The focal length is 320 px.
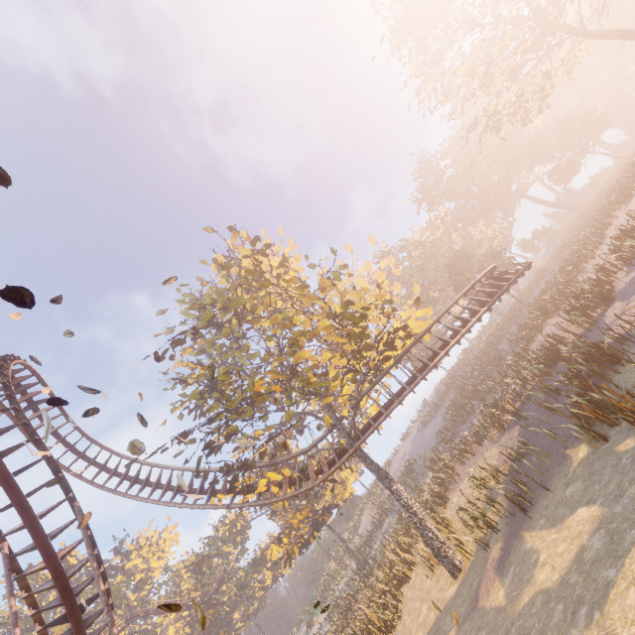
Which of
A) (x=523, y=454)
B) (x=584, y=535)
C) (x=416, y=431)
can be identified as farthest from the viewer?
(x=416, y=431)

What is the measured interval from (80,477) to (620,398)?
2857cm

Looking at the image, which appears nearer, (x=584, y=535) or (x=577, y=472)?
(x=584, y=535)

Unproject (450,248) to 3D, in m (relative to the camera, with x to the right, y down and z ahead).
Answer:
(23.67, -12.23, 56.31)

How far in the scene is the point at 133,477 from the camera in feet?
71.7

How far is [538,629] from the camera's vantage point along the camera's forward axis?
21.0ft

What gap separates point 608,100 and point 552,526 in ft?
296

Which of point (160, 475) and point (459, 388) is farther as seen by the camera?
point (459, 388)

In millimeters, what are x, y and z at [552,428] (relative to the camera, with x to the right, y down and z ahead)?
(9660, 4554, 13070)

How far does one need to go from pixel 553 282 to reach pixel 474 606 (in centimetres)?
3299

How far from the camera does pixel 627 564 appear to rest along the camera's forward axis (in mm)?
5465

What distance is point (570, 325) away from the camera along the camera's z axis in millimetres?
19484

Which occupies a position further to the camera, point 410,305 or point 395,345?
point 410,305

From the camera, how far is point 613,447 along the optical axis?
9.17 metres

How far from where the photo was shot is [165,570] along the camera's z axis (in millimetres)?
56031

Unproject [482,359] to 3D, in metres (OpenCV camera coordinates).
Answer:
(21.33, 5.45, 41.00)

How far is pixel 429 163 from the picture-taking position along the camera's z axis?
2785 inches

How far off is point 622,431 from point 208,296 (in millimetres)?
18759

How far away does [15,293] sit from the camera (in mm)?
3037

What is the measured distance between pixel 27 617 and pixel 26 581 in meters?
63.9

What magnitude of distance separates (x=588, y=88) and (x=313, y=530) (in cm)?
9213

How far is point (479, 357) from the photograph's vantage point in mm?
48625

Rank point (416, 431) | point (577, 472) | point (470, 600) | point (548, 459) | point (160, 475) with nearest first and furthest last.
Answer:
1. point (577, 472)
2. point (470, 600)
3. point (548, 459)
4. point (160, 475)
5. point (416, 431)
